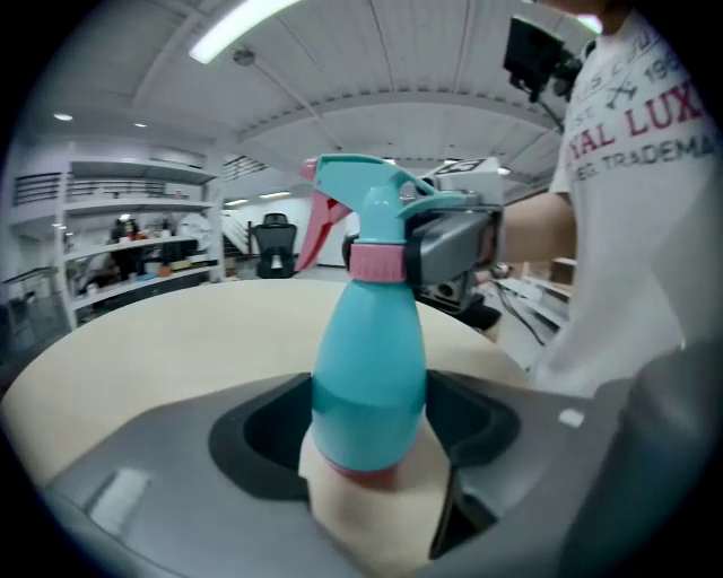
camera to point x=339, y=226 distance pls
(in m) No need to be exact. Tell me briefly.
Depth: 5.1 meters.
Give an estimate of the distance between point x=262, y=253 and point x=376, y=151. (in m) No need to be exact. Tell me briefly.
About 3.0 meters apart.
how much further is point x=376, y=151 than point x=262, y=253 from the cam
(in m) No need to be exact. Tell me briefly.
1.1 meters farther.
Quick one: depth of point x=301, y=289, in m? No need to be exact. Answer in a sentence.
Its depth is about 0.5 meters.
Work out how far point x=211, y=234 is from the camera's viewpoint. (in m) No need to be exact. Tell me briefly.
1.7 meters.
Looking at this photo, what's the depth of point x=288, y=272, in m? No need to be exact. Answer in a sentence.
It's 1.9 meters away.
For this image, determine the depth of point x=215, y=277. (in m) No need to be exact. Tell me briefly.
2.0 meters, roughly.
